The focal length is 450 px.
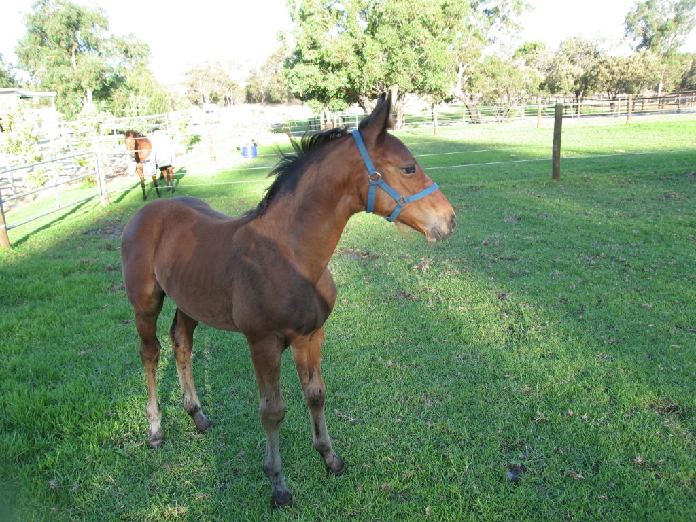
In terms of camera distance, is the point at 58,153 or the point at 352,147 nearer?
the point at 352,147

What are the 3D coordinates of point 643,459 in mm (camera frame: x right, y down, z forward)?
(1882, 1267, 2869)

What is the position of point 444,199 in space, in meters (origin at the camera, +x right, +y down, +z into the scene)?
(0.53, -0.34, 2.47)

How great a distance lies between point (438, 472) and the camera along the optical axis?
2922 millimetres

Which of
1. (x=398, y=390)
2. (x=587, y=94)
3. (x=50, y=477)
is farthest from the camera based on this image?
(x=587, y=94)

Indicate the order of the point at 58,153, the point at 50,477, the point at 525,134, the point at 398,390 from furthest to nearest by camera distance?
the point at 525,134 > the point at 58,153 > the point at 398,390 > the point at 50,477

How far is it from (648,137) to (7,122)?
2273 centimetres

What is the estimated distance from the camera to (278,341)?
2.58 metres

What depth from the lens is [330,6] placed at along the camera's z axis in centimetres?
3086

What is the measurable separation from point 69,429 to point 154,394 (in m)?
0.66

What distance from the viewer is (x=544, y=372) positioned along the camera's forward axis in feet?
12.7

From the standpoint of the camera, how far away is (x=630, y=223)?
304 inches

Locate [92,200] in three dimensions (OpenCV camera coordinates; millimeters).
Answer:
(-7539, -1772, 13266)

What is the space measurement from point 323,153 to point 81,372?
10.5 ft

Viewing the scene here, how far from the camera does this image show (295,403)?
3.70 metres

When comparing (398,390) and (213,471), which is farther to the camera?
(398,390)

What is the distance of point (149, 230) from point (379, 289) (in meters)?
3.22

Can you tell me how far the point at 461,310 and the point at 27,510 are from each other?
4.13 meters

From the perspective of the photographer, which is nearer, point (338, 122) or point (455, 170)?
point (455, 170)

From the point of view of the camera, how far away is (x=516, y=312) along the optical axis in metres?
5.00

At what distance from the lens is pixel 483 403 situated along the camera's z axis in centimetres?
353

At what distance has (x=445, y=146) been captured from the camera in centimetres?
2022

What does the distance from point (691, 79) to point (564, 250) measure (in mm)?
58756
